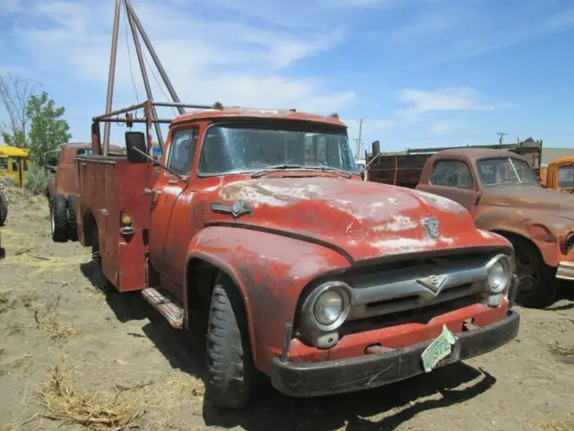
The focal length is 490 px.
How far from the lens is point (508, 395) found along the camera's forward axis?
139 inches

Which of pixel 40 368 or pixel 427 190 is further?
pixel 427 190

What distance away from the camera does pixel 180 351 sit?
4418 mm

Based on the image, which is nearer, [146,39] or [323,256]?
[323,256]

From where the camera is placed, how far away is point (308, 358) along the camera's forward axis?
263 centimetres

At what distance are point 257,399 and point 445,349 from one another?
54.0 inches

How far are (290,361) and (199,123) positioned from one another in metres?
2.28

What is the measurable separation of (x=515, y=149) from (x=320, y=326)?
322 inches

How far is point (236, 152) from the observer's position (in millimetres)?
4008

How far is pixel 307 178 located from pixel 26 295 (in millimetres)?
3962

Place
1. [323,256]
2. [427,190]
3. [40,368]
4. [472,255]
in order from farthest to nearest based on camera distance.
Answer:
1. [427,190]
2. [40,368]
3. [472,255]
4. [323,256]

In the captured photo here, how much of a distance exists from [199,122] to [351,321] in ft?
7.10

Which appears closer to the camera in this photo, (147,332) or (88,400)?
(88,400)

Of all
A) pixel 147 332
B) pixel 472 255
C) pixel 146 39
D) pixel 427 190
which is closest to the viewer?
pixel 472 255

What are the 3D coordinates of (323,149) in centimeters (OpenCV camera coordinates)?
(33, -60, 443)

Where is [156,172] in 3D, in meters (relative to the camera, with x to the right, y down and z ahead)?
(-1.35, -0.44, 5.07)

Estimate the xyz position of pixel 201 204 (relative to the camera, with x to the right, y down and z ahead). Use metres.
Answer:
(-0.66, -0.09, 3.79)

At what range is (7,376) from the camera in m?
3.82

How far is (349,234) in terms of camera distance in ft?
9.40

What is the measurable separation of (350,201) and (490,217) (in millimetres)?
3723

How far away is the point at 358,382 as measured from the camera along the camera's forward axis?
263 centimetres

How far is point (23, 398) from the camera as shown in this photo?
3475 mm

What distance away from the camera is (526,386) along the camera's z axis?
3.67 m
